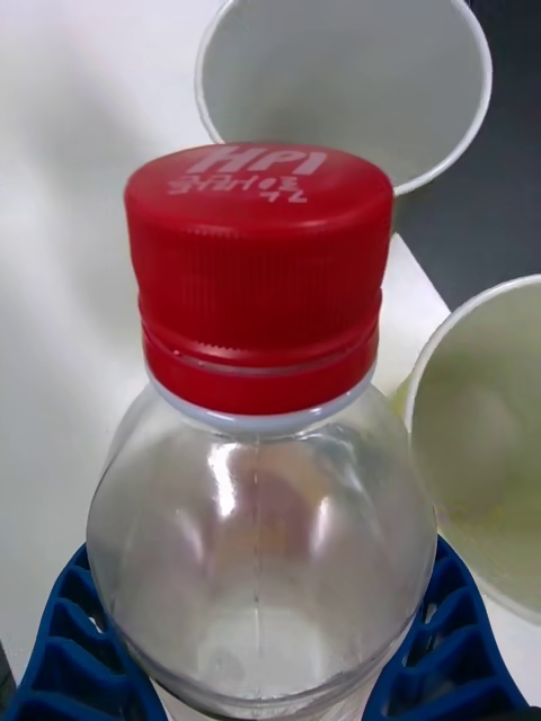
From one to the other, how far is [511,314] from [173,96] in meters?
0.521

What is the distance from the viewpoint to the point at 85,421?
1.653ft

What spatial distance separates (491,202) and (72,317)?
1.770ft

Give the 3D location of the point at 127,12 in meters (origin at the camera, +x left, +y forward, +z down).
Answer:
(0.195, 0.619, -0.497)

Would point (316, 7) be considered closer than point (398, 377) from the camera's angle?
Yes

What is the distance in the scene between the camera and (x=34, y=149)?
583mm

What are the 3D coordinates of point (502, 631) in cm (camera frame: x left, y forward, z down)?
(-24.9, 46.1, 28.2)

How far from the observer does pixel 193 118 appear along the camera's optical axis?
1.903 ft

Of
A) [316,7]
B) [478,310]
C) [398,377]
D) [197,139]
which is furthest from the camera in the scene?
[197,139]

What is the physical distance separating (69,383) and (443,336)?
418 mm

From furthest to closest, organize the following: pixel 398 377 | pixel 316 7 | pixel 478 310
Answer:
pixel 398 377
pixel 316 7
pixel 478 310

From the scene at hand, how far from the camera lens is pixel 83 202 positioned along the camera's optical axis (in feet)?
1.851

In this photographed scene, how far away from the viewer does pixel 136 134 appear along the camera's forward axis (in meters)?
0.580

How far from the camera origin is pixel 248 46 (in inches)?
14.18

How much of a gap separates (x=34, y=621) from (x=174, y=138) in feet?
1.931

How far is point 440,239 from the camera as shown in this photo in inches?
21.06

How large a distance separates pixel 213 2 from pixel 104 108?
21.9cm

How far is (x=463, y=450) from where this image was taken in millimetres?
465

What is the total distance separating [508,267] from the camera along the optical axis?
530 mm

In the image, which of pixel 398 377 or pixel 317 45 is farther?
pixel 398 377

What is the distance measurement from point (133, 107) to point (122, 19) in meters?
0.147

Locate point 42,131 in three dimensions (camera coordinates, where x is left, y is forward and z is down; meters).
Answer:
(0.300, 0.588, -0.313)
